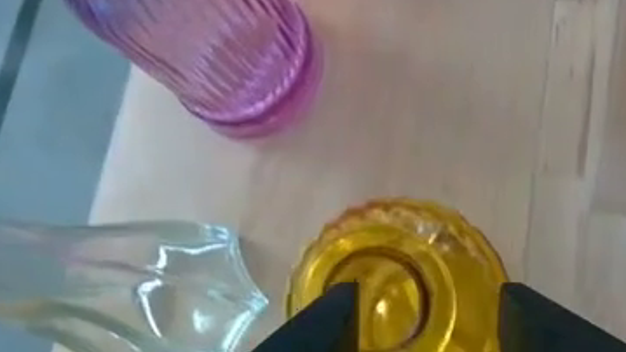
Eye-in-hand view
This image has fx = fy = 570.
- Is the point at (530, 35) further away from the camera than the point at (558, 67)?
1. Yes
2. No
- 2
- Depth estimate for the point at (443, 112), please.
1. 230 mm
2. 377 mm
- 1
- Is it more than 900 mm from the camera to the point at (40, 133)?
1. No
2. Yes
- 2
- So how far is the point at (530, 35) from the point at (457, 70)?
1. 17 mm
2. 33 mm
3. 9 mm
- 2
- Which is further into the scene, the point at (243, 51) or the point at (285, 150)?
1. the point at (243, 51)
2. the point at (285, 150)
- 2
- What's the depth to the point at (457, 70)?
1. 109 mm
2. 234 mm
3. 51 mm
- 2
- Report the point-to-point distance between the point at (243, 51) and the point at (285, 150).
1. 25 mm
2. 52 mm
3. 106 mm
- 2
